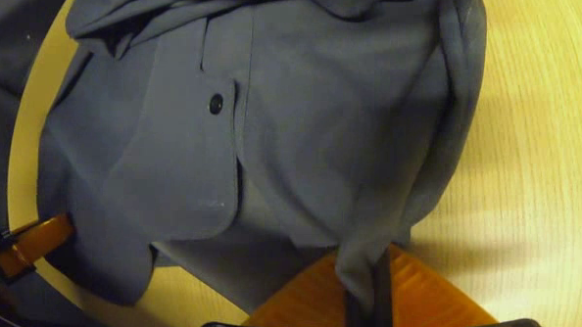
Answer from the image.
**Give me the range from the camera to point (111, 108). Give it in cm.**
25.7

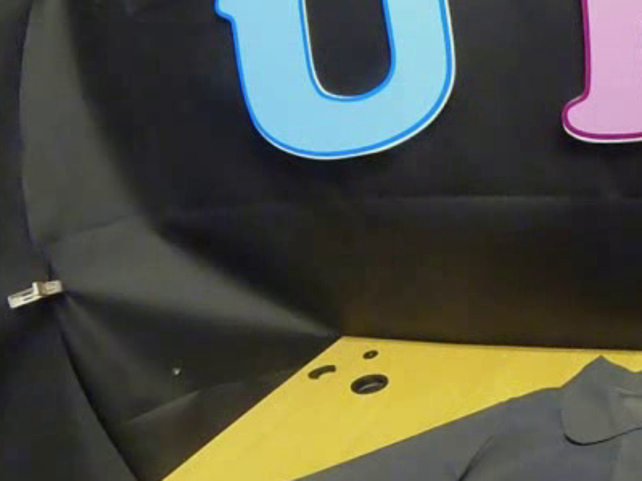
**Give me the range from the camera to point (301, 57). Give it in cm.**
60.9

